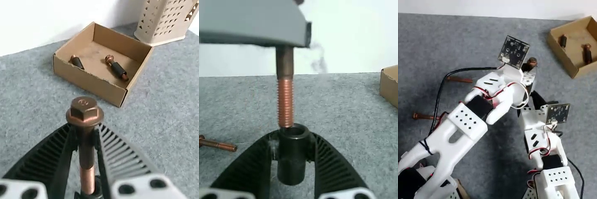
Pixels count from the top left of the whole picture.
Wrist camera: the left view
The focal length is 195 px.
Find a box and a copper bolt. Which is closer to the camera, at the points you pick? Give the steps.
Box: at (88, 80), depth ≈ 35.3 cm
Copper bolt: at (84, 113), depth ≈ 10.8 cm
Compare the depths: 10.8 < 35.3
Closer to the camera: copper bolt
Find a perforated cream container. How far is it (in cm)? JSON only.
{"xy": [168, 14], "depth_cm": 45.3}
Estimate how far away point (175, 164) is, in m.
0.30
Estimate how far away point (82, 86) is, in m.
0.38
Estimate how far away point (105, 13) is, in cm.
49.5
